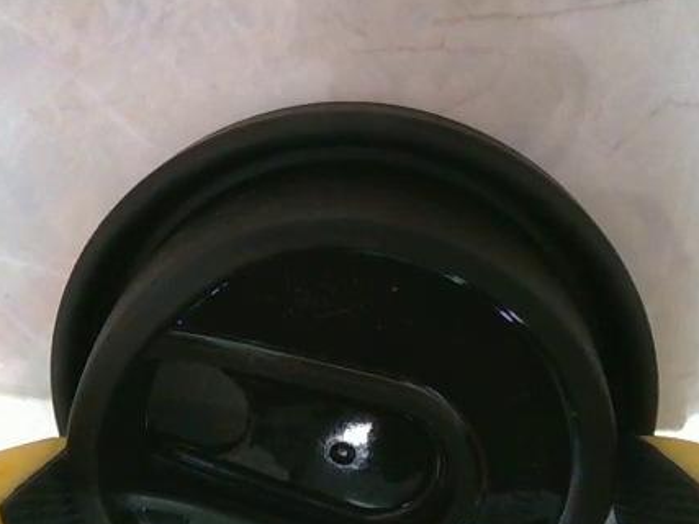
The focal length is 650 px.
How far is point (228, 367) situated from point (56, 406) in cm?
3.7

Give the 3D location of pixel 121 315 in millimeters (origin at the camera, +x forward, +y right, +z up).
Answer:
(80, -28, -7)

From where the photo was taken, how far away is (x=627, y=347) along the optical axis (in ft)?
0.31

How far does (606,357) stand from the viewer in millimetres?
95

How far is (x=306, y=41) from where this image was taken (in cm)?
8.5

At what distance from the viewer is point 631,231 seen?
91mm

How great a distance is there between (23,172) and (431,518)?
76 millimetres

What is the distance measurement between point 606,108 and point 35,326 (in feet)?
0.30

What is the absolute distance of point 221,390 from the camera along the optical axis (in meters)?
0.09

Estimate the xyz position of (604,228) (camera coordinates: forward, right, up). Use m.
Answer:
(0.091, 0.036, 0.005)

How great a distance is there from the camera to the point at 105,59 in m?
0.09

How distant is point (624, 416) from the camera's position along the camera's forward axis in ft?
0.32

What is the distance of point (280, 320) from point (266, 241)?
0.43 inches

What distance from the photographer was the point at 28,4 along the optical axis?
0.281 feet

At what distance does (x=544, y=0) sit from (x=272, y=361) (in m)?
0.06

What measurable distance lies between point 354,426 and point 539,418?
0.02 m

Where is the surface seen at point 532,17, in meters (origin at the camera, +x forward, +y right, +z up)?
(0.082, 0.024, 0.032)

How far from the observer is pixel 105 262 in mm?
91
